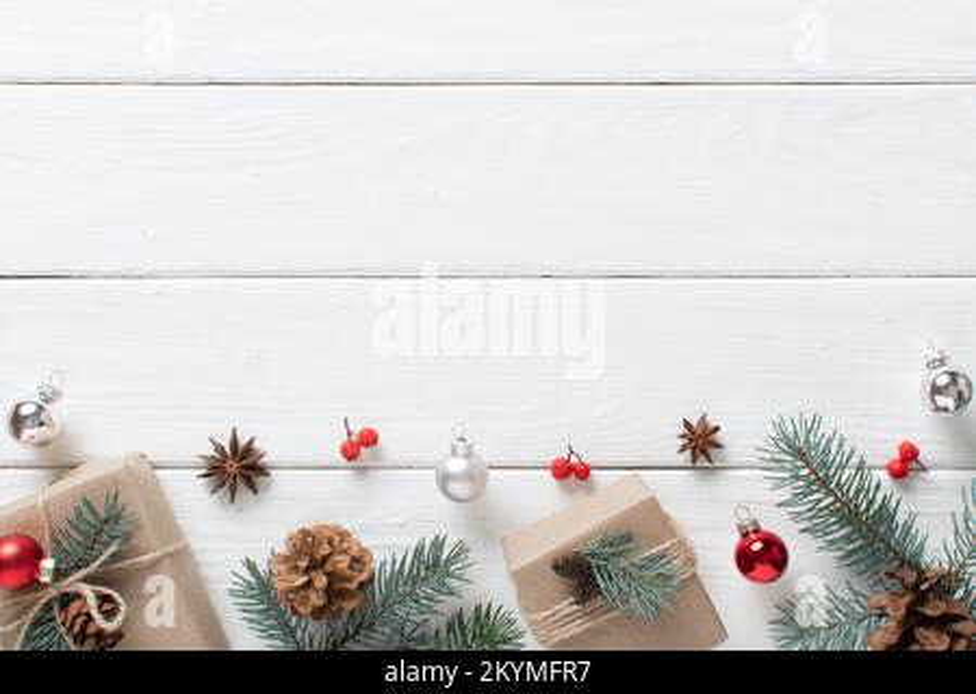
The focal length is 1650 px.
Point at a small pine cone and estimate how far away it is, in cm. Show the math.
Location: (322, 571)
Edge pixels: (272, 582), (371, 562)
Apparent size = sqrt((371 - 272)^2 + (582 - 562)^2) = 101 px
Real size: about 4.5 cm
Distance from the camera = focal length * real size / apparent size = 1650 * 4.5 / 101 = 73.5 cm
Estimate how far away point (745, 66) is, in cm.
77.4
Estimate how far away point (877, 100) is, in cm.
77.4
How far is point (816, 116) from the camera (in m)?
0.774
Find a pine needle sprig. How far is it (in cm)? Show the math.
Location: (840, 499)
Edge pixels: (773, 426), (914, 569)
Apparent size = sqrt((914 - 773)^2 + (569 - 426)^2) = 201 px
Real size: about 9.2 cm
Distance from the camera = focal length * real size / apparent size = 1650 * 9.2 / 201 = 75.5 cm
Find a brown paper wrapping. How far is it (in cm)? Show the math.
Location: (575, 534)
Edge pixels: (530, 525), (723, 640)
Apparent size = sqrt((723 - 530)^2 + (640 - 525)^2) = 225 px
Real size: about 10.2 cm
Distance from the camera = focal length * real size / apparent size = 1650 * 10.2 / 225 = 74.8 cm
